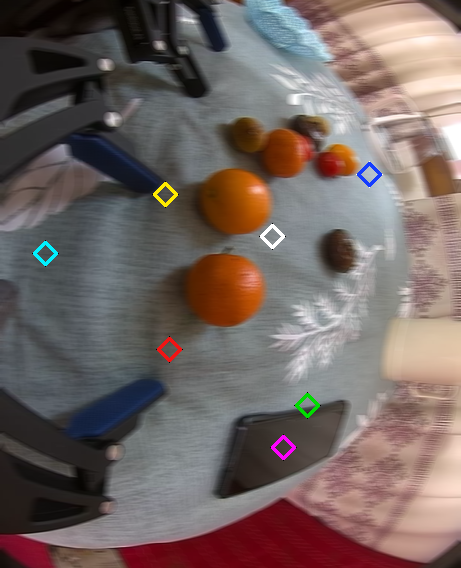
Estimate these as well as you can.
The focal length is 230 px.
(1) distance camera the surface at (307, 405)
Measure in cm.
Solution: 18.1 cm
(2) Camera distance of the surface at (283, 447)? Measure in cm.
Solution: 15.1 cm
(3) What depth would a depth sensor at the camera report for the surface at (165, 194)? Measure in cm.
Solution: 11.1 cm
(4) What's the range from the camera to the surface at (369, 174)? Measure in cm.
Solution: 32.6 cm
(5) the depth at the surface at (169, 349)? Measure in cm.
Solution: 11.0 cm
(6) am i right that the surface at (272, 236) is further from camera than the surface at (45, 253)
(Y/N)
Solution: Y
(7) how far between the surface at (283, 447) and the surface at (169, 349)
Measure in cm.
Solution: 13.3 cm
